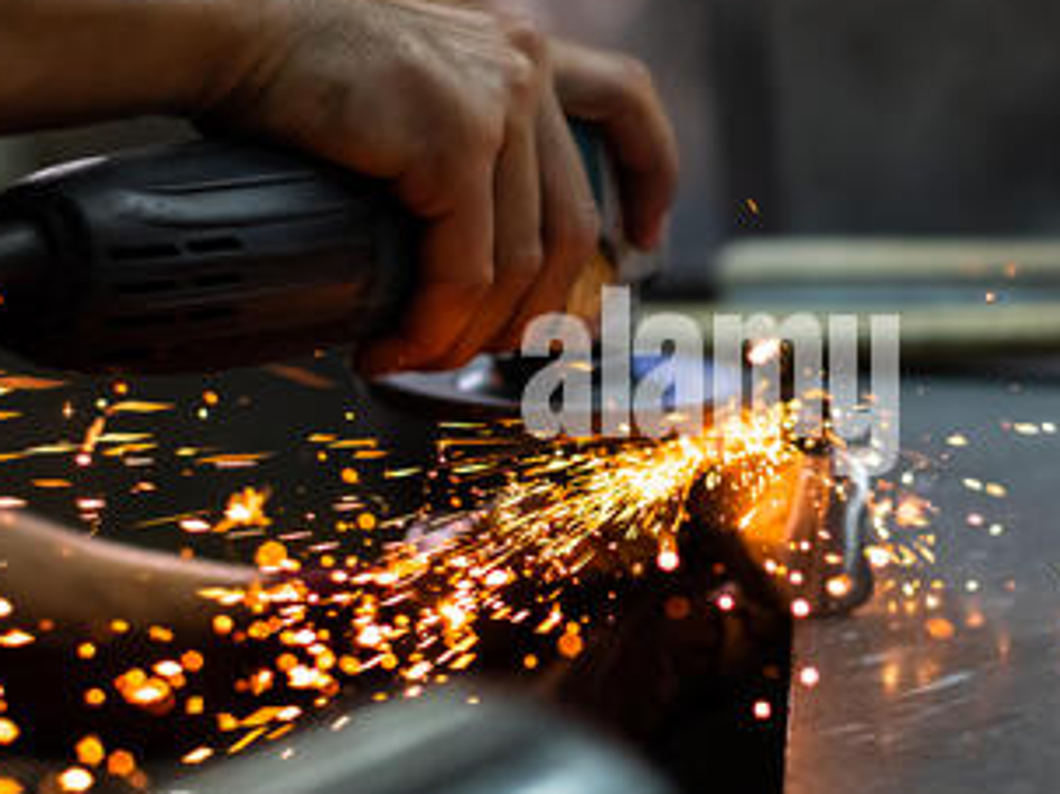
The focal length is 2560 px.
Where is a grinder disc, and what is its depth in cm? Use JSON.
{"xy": [516, 372], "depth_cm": 90.3}
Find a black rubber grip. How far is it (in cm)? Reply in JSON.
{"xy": [201, 260], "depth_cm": 72.6}
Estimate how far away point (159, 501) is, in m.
0.923
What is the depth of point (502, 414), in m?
0.892
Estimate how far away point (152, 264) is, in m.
0.714
